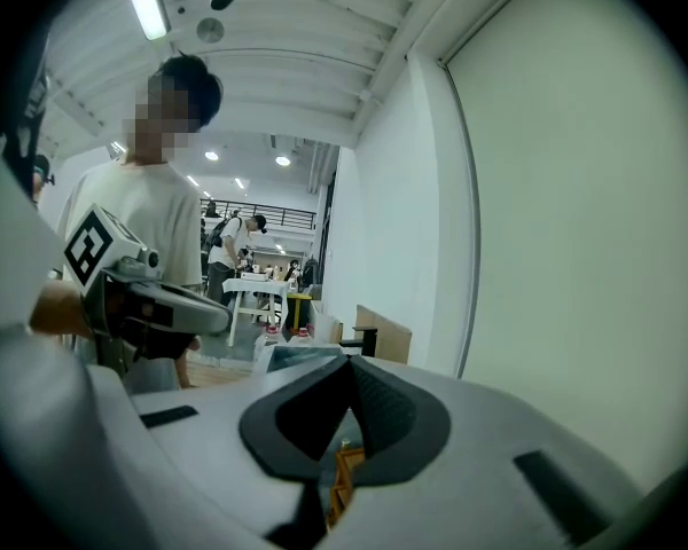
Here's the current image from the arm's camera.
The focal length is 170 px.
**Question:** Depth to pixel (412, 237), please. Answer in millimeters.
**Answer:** 650 mm

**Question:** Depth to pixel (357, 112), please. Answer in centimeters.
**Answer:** 139.8 cm

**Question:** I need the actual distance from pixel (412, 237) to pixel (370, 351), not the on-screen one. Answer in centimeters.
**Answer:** 50.0 cm

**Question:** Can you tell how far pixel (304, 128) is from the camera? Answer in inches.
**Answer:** 58.0 in

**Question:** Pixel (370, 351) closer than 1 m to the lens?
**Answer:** yes

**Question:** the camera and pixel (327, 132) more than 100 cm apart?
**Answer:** yes

